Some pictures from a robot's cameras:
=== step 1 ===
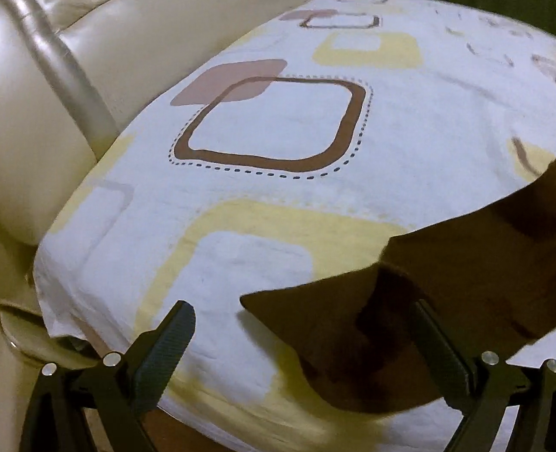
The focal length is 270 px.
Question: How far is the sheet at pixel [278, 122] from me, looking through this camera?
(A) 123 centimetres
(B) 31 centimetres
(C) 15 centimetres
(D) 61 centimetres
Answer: (B)

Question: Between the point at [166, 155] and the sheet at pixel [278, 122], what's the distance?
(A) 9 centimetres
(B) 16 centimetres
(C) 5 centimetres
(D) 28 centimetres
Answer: (B)

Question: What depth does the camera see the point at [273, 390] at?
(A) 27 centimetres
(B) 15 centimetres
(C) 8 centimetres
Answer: (B)

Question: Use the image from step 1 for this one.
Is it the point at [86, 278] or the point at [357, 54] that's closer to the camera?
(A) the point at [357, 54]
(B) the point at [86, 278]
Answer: (B)

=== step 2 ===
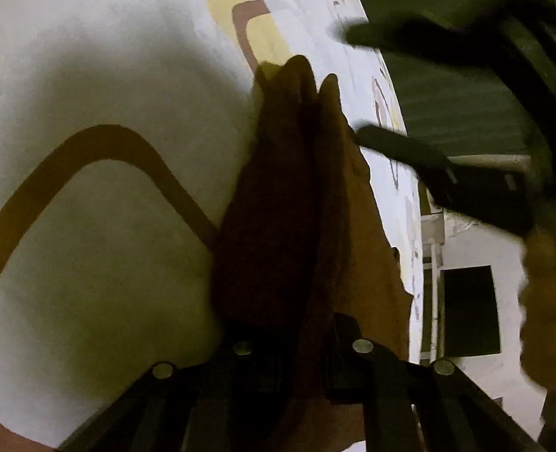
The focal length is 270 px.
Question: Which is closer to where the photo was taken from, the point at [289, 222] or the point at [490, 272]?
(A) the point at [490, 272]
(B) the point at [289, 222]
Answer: (B)

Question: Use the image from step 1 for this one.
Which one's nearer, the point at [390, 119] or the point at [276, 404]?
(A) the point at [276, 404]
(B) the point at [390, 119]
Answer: (A)

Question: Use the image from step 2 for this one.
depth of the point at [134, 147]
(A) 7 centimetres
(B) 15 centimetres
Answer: (A)

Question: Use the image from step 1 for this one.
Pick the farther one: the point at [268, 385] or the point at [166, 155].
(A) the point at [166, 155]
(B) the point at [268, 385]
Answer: (A)

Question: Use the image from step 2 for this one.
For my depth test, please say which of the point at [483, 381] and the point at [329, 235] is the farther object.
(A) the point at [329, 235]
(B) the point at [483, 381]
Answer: (B)

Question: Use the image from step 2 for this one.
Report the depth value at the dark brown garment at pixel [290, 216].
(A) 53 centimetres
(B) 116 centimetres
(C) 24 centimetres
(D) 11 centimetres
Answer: (D)

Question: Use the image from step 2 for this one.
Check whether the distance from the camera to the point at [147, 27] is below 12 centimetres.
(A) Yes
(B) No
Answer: (A)

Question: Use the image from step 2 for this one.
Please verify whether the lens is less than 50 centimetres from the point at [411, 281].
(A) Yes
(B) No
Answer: (B)

